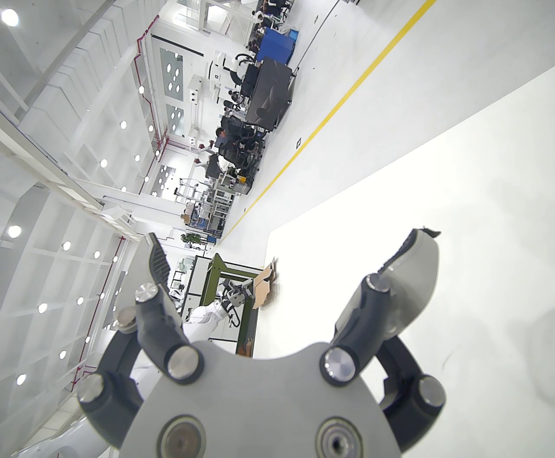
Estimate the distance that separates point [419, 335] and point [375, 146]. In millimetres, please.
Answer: 1357 mm
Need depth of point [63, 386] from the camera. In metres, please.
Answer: 4.326 m
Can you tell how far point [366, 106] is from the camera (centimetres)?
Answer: 155.3 cm
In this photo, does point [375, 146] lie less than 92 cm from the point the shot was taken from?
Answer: no
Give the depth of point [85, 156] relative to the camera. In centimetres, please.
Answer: 457.1 cm
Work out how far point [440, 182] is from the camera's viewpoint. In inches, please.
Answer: 10.7 in
